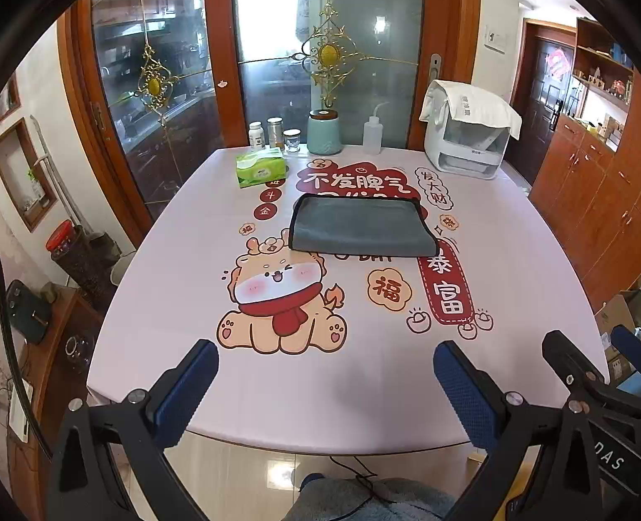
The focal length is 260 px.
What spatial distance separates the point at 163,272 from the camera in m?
0.474

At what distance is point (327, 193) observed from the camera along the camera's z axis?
63.8 cm

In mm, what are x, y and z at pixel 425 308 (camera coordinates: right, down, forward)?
(182, 83, 415)

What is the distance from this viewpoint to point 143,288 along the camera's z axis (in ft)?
1.463

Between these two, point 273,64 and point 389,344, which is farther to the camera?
point 273,64

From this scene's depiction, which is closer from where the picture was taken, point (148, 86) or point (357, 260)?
point (357, 260)

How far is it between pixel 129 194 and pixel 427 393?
4.918 ft

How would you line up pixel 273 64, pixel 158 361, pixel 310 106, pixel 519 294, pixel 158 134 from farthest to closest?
1. pixel 158 134
2. pixel 310 106
3. pixel 273 64
4. pixel 519 294
5. pixel 158 361

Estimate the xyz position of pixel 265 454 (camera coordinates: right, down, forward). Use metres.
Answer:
(-0.231, 0.794, 0.820)

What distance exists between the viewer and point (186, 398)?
0.252ft

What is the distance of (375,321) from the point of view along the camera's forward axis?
0.401m

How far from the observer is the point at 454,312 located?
1.333 feet

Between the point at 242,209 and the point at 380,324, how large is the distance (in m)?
0.422

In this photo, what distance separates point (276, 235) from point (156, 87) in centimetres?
87.0

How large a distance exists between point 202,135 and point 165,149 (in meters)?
0.216

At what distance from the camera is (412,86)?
0.697 m

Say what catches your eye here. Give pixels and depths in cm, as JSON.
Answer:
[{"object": "green tissue box", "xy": [260, 166], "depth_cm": 63.7}, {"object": "teal canister", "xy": [323, 131], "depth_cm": 72.3}, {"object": "squeeze bottle", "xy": [371, 131], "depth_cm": 74.0}, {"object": "pink printed table", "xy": [199, 236], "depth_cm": 54.2}, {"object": "cloth", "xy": [478, 106], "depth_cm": 54.0}, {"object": "grey towel", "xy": [361, 226], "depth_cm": 52.6}]

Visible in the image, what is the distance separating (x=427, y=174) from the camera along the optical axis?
0.724 metres
